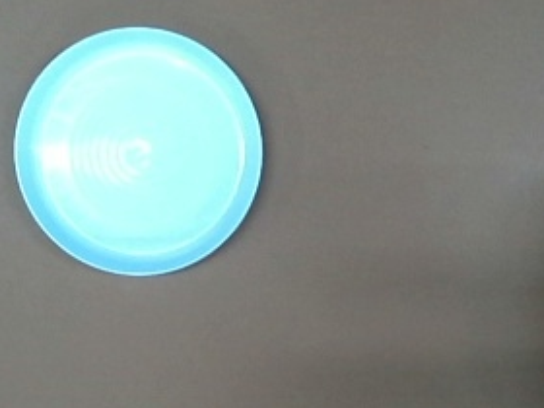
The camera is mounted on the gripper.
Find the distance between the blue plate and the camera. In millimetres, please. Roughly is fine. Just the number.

576

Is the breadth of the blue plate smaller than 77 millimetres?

no

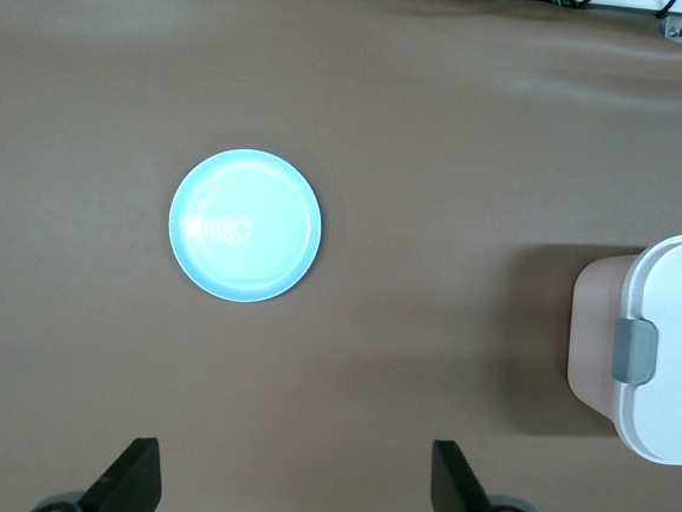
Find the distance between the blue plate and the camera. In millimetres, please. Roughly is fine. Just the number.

576

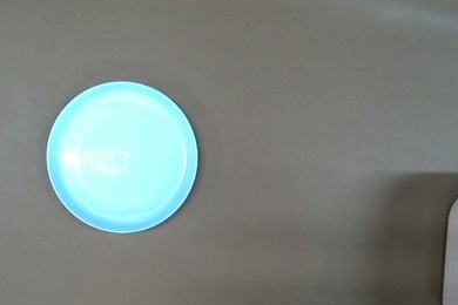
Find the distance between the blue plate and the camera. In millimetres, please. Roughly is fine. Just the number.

572

